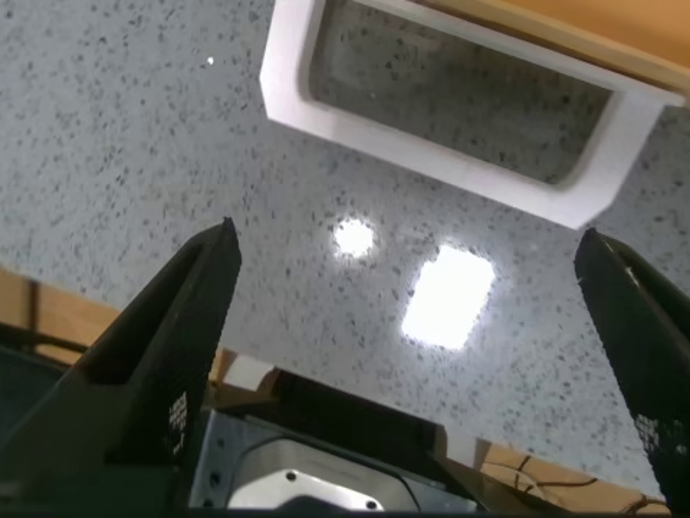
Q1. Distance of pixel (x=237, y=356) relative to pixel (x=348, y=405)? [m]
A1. About 0.142 meters

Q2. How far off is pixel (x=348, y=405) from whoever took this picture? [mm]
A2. About 380 millimeters

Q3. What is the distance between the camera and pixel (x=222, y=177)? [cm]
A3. About 24.0 centimeters

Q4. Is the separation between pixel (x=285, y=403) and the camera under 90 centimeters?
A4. Yes

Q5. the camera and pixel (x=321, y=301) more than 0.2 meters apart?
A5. Yes

